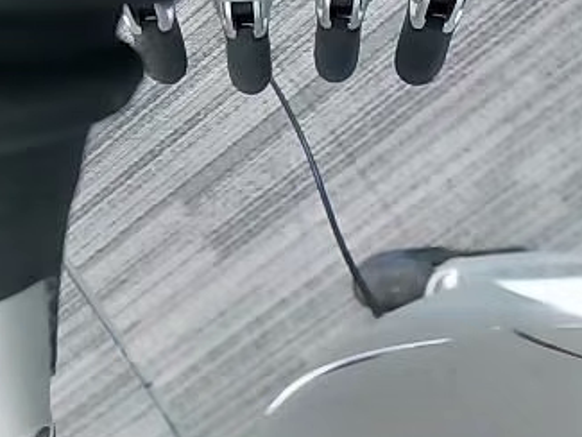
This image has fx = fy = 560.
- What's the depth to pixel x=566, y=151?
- about 592 millimeters
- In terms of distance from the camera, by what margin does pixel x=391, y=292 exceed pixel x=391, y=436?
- about 445 millimeters
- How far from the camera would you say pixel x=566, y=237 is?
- about 599 millimeters
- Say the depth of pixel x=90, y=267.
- about 657 millimeters
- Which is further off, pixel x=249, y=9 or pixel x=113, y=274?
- pixel x=113, y=274
